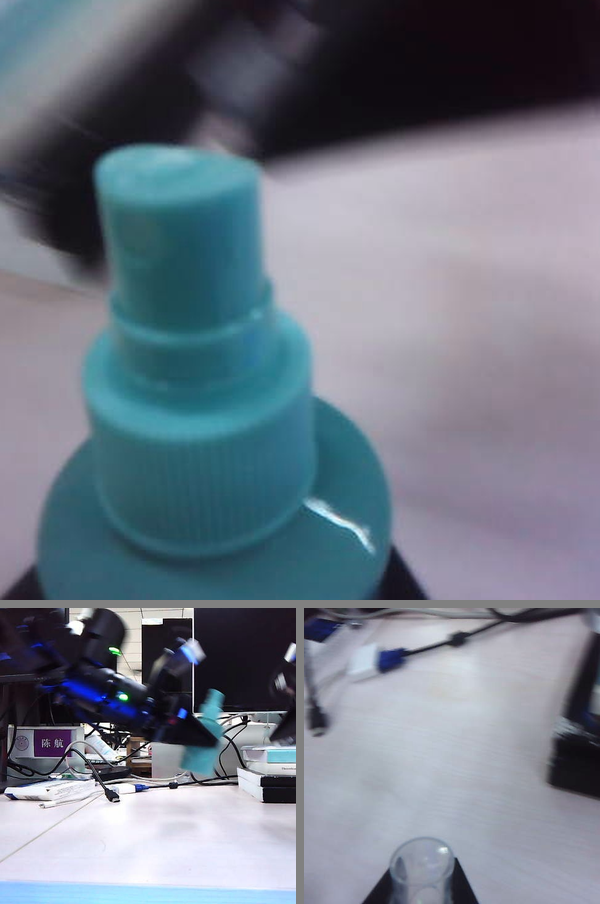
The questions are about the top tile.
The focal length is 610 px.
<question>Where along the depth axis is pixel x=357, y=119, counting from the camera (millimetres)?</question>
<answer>153 millimetres</answer>
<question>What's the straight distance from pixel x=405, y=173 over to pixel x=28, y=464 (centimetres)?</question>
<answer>23.2 centimetres</answer>
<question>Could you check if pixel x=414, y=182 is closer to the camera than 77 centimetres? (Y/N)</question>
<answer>Y</answer>
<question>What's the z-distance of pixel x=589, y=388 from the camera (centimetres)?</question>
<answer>24.4 centimetres</answer>
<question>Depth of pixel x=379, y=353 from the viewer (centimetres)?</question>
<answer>25.9 centimetres</answer>
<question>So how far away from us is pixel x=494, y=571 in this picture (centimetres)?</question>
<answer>20.1 centimetres</answer>
